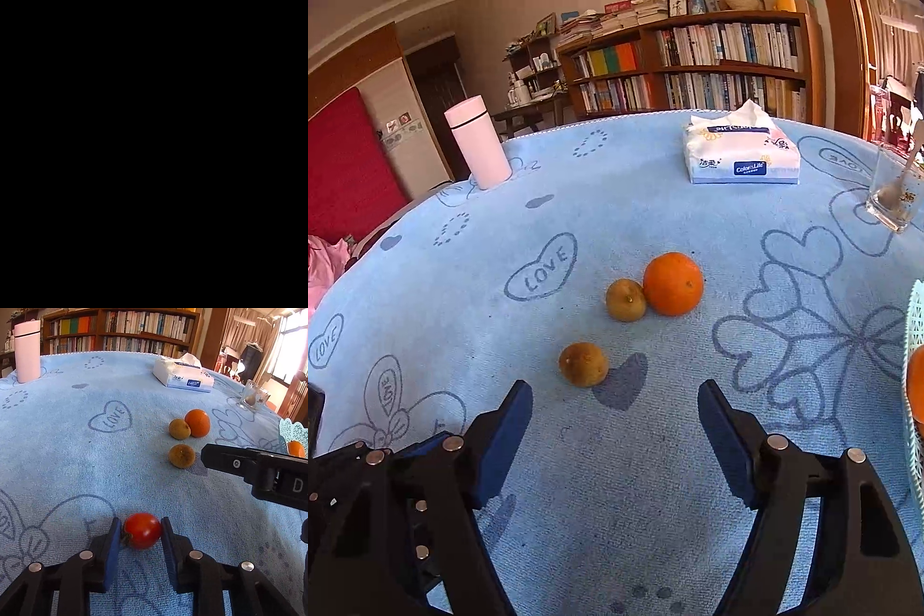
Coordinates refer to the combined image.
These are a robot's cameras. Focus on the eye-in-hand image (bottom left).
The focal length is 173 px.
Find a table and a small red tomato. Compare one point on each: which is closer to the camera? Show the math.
Table: at (58, 450), depth: about 17.0 cm
Small red tomato: at (142, 531), depth: about 10.9 cm
Compare the depths: 10.9 < 17.0
Closer to the camera: small red tomato
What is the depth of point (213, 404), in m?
0.308
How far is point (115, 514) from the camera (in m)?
0.136
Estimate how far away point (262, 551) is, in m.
0.127
